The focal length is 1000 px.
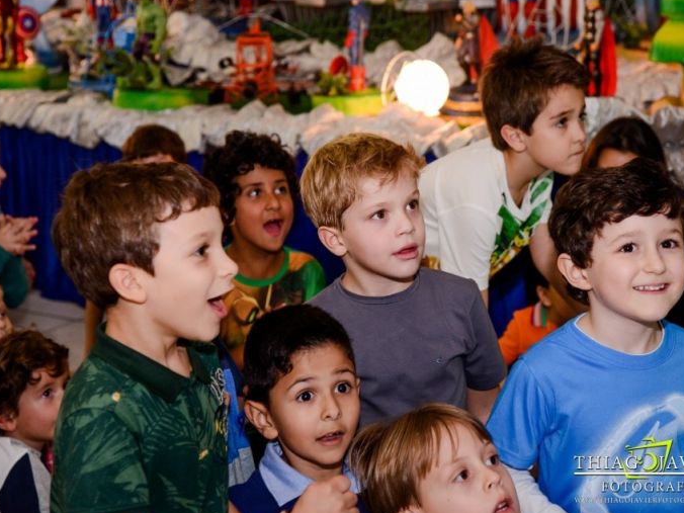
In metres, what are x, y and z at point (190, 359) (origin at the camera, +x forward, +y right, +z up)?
(1.69, -0.26, -0.17)

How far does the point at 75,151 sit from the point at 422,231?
10.0 feet

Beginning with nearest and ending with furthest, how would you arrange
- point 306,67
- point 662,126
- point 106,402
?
1. point 106,402
2. point 662,126
3. point 306,67

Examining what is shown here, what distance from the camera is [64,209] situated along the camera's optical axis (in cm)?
162

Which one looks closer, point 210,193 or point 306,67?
point 210,193

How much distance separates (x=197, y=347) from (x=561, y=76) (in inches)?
50.0

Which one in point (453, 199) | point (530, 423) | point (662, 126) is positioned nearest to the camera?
point (530, 423)

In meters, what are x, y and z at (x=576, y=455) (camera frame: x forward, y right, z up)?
(1.72, 0.40, -0.34)

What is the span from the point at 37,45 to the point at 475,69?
2.89 m

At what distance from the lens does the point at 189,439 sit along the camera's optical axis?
1.55 metres

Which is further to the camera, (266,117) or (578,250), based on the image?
(266,117)

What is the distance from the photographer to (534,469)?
2.23 meters

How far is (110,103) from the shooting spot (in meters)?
4.77

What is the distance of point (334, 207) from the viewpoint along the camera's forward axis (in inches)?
83.9

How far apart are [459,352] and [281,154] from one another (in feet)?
3.59

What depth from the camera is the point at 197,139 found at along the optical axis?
4.17 meters

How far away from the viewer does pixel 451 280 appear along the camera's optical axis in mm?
2178

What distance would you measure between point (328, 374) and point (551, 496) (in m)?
0.46

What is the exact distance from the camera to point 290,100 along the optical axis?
14.0 feet

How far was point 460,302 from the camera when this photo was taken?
2.14m

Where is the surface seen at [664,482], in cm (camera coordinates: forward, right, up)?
(171, 55, -39)

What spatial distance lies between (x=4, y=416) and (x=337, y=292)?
33.2 inches

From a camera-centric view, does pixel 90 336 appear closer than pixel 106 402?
No
